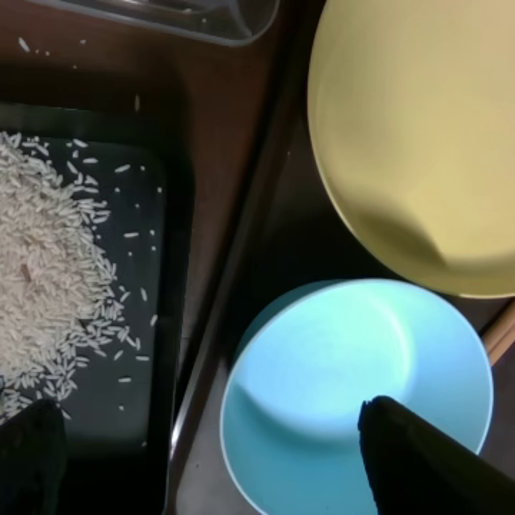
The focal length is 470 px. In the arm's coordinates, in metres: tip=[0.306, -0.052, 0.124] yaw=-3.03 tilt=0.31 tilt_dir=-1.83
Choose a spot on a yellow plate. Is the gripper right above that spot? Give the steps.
Yellow plate: at (487, 106)
Where the gripper would land: (175, 284)
Offset right in the picture ~ 0.148 m
Offset up in the picture ~ 0.086 m
Picture right, in the arm's axes = (cos(yaw), sin(yaw)) = (cos(-3.03), sin(-3.03)) = (-0.994, -0.111)
Picture up, in the arm's axes = (-sin(yaw), cos(yaw)) = (0.111, -0.994)
Move = offset right * picture right + offset up * picture up = 0.148 * (-0.994, -0.111) + 0.086 * (0.111, -0.994) = (-0.138, -0.102) m
Goal = tip + move = (0.306, -0.052) + (-0.138, -0.102) = (0.168, -0.154) m
Distance to move = sqrt((-0.138)**2 + (-0.102)**2) = 0.172 m
Lined up (within 0.02 m)? 0.172 >= 0.02, so no
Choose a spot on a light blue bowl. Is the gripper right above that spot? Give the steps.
Light blue bowl: at (354, 341)
Where the gripper would land: (175, 284)
Offset right in the picture ~ 0.089 m
Offset up in the picture ~ -0.030 m
Picture right, in the arm's axes = (cos(yaw), sin(yaw)) = (cos(-3.03), sin(-3.03)) = (-0.994, -0.111)
Picture up, in the arm's axes = (-sin(yaw), cos(yaw)) = (0.111, -0.994)
Move = offset right * picture right + offset up * picture up = 0.089 * (-0.994, -0.111) + (-0.030) * (0.111, -0.994) = (-0.092, 0.020) m
Goal = tip + move = (0.306, -0.052) + (-0.092, 0.020) = (0.214, -0.032) m
Distance to move = sqrt((-0.092)**2 + 0.020**2) = 0.094 m
Lined up (within 0.02 m)? 0.094 >= 0.02, so no
